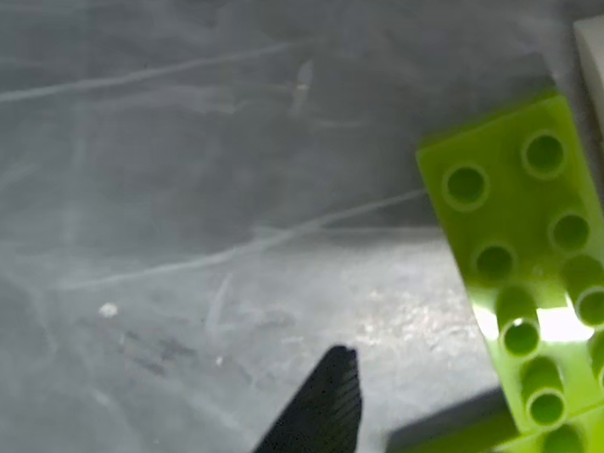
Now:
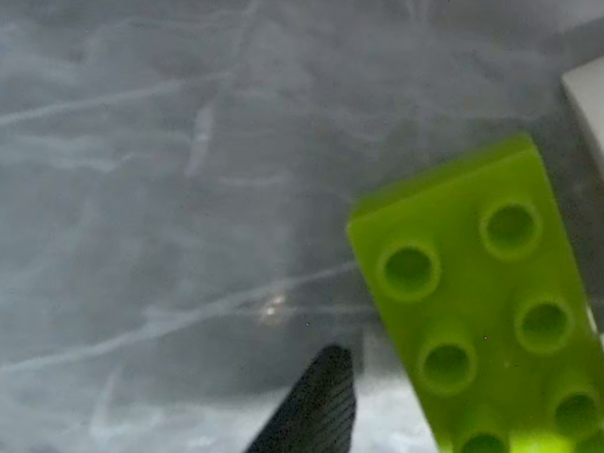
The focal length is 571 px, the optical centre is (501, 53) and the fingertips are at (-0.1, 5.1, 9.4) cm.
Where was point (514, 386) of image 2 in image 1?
[547, 283]
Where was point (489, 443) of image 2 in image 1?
[526, 331]
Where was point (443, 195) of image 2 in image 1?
[491, 129]
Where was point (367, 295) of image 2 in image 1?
[430, 211]
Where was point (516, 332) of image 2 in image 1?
[548, 238]
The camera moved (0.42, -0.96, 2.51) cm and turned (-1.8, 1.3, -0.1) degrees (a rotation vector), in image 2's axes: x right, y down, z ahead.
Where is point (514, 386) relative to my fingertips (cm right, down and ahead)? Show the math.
Same point in image 1: (547, 283)
Lens distortion: small
Corrected for the turn = (547, 283) rotated by (1.8, -1.3, 0.1) degrees = (533, 262)
Shift in y = 262 - 386 = -124 px
Pixels from centre = 262 - 53 = 209 px
Depth = (focal length * move down - pixels from centre * move ahead) / shift = (571 * (-0.96) - 209 * 2.51) / (-124) = (-548.16 - 524.59) / (-124) = -1072.75 / (-124) = 8.7 cm
Right of the camera ~ 0.2 cm
Down from the camera ~ 4.7 cm
Offset = (right, down, depth) - fingertips = (0.2, 4.7, 8.7) - (-0.1, 5.1, 9.4) = (0.3, -0.4, -0.7) cm
Between the fingers? yes
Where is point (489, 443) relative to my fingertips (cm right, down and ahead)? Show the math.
Same point in image 1: (526, 331)
Lens distortion: small
Corrected for the turn = (526, 331) rotated by (1.8, -1.3, 0.1) degrees = (512, 309)
Shift in y = 309 - 443 = -134 px
Pixels from centre = 309 - 53 = 256 px
Depth = (focal length * move down - pixels from centre * move ahead) / shift = (571 * (-0.96) - 256 * 2.51) / (-134) = (-548.16 - 642.56) / (-134) = -1190.72 / (-134) = 8.9 cm
Right of the camera ~ -0.2 cm
Down from the camera ~ 5.7 cm
Offset = (right, down, depth) - fingertips = (-0.2, 5.7, 8.9) - (-0.1, 5.1, 9.4) = (-0.1, 0.6, -0.5) cm
Between the fingers? yes
